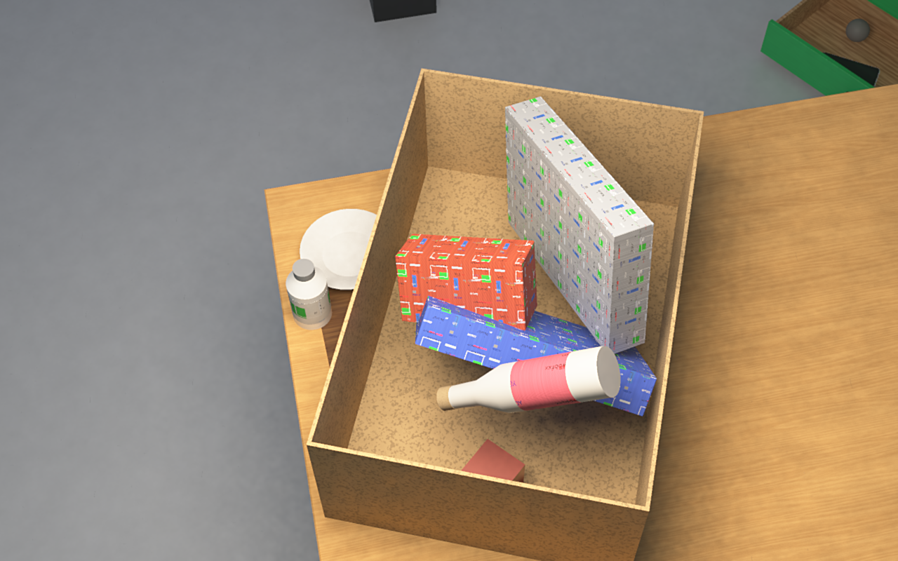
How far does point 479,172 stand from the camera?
75.77 inches

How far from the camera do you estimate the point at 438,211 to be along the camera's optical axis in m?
1.89

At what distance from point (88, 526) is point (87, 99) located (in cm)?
111.5

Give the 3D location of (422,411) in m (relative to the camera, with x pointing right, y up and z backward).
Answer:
(-0.036, -0.180, -1.706)

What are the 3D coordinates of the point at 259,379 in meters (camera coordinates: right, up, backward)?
(-0.397, -0.208, -2.590)

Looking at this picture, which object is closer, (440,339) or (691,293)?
(440,339)

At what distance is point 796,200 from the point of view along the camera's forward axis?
1.90 m

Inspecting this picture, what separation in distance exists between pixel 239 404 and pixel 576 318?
3.314 feet

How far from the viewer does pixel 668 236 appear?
6.101 feet

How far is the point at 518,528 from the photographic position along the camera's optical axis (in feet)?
4.97

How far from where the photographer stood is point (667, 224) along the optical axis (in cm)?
187.2

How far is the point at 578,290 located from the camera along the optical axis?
159.2 centimetres

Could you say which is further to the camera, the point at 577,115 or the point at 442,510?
the point at 577,115

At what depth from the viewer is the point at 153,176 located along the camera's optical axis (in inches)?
113.66

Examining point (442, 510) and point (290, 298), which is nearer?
point (442, 510)

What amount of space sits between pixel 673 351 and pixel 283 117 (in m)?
1.50

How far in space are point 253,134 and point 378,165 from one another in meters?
0.32
